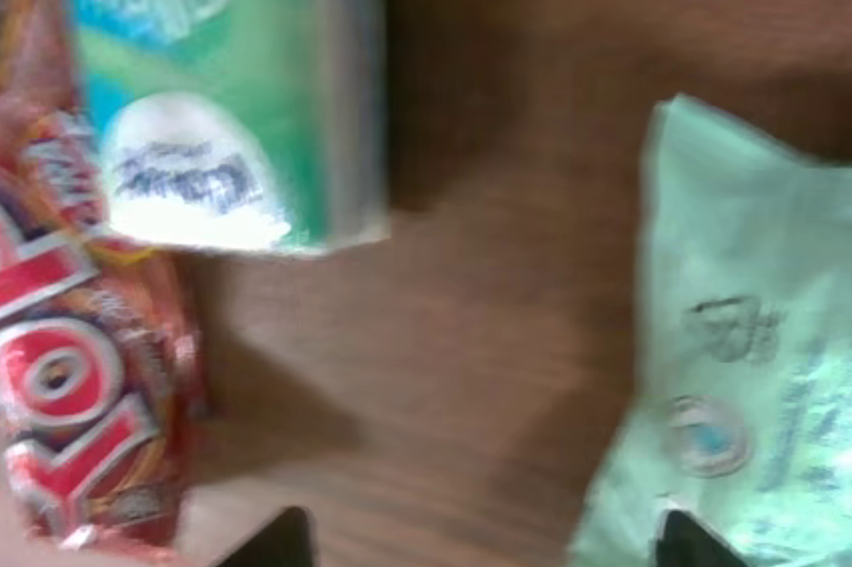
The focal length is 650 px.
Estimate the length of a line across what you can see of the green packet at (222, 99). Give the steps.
Real size ≈ 5.3 cm
Edge pixels: (87, 99), (379, 99)
Size in pixels = 379 - 87 = 292 px
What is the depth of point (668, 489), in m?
0.129
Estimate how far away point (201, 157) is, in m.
0.110
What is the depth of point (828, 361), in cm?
11.1
